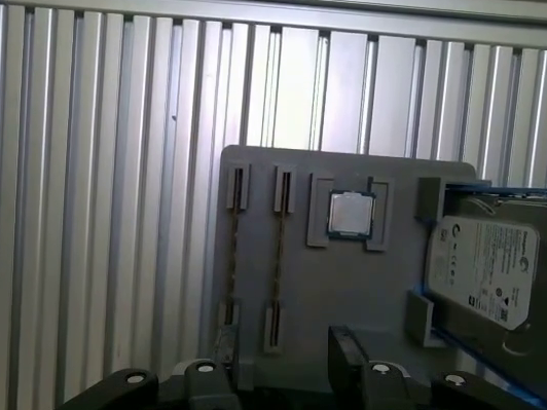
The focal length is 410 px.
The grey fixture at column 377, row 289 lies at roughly 13 inches from the camera.
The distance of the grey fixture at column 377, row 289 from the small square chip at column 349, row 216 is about 3 inches.
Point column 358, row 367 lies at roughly 5 inches from the camera.
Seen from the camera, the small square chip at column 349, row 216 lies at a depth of 12 inches.
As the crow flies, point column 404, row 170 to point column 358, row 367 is 9 inches.
